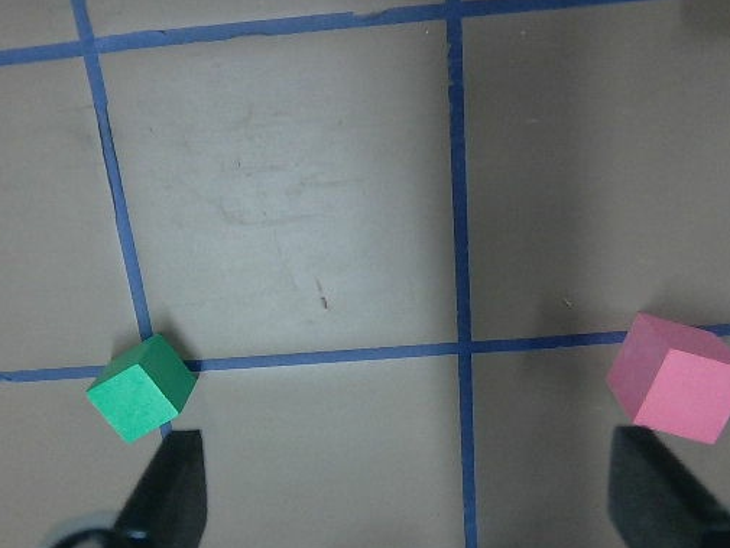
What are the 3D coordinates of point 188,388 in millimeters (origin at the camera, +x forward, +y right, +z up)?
(499, -130, -84)

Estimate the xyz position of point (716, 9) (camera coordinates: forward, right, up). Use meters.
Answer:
(0.425, 0.220, 0.166)

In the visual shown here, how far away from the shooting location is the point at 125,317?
0.505 m

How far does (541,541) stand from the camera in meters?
0.567

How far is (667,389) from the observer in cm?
44.8

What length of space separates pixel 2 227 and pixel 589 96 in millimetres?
418

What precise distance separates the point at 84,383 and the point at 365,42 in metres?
0.333

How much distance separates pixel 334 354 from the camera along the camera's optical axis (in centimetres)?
51.2

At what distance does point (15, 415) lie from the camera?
537 mm

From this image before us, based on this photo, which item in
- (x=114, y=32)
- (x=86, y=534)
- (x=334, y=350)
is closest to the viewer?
(x=86, y=534)

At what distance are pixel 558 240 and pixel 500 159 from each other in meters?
0.072

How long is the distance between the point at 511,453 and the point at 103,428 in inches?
12.82

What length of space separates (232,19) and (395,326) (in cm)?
23.9

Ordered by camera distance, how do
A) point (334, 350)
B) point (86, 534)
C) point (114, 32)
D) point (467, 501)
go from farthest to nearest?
point (467, 501) > point (334, 350) > point (114, 32) > point (86, 534)

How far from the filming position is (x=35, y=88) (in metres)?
0.450

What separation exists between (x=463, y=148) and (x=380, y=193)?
63mm

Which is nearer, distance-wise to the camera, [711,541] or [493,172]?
[711,541]

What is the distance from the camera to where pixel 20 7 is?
1.420ft

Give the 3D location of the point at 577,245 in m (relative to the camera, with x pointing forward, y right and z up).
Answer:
(0.478, 0.150, 0.020)

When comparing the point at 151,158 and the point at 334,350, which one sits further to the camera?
the point at 334,350

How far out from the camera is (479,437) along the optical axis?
533mm

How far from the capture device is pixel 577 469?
541mm

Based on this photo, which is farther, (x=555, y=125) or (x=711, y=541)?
(x=555, y=125)
